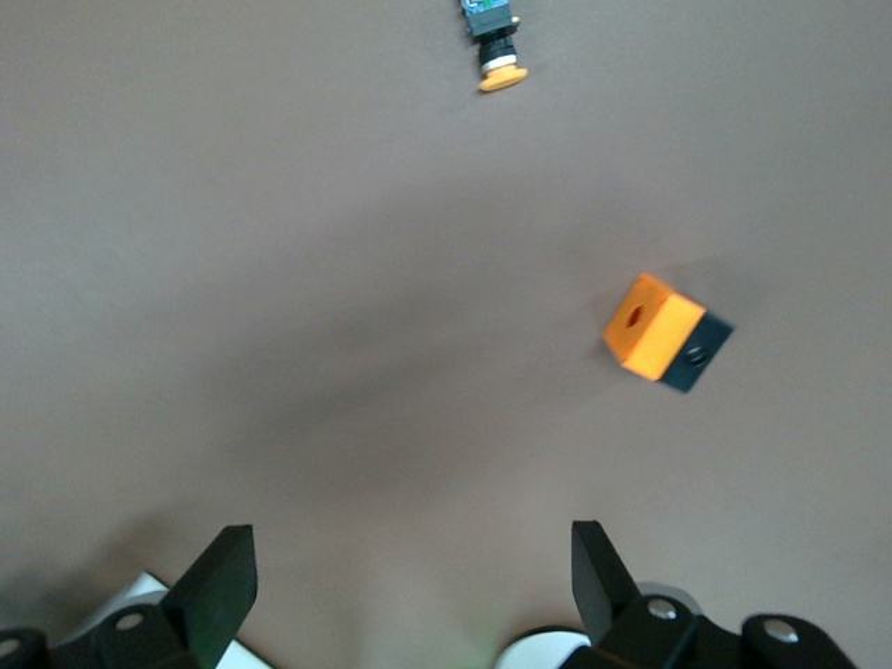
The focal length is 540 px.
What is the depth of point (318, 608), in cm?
65.5
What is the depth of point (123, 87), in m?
0.448
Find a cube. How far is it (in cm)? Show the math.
Location: (662, 332)
Edge pixels: (619, 308), (707, 365)
Span in the image = √((707 - 619)² + (365 - 308)²) = 105 px
Actual span ≈ 9.2 cm
Distance = focal length × actual span / span in the image = 540 × 9.2 / 105 = 47.3 cm
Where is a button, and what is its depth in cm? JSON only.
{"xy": [494, 49], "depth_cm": 41.1}
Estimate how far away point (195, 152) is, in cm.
46.7
